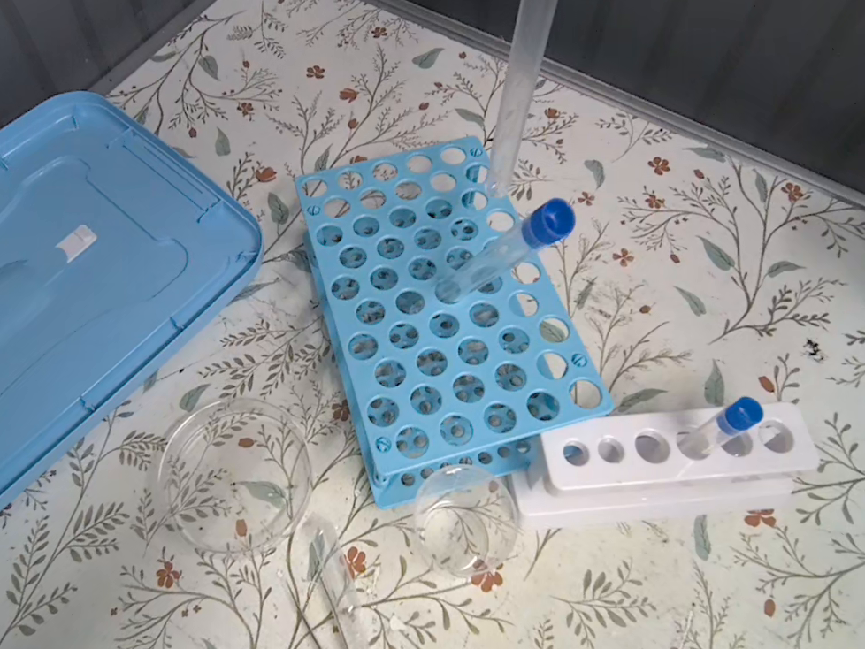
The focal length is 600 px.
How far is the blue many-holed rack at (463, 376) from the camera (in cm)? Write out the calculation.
Actual size ≈ 13.0 cm
Edge pixels: (333, 345), (552, 286)
Apparent size = √((552 - 333)² + (345 - 286)²) = 227 px
Depth = focal length × actual size / apparent size = 600 × 13.0 / 227 = 34.4 cm
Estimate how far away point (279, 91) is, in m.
0.51
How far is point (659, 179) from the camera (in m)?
0.46
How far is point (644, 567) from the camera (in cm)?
33.5
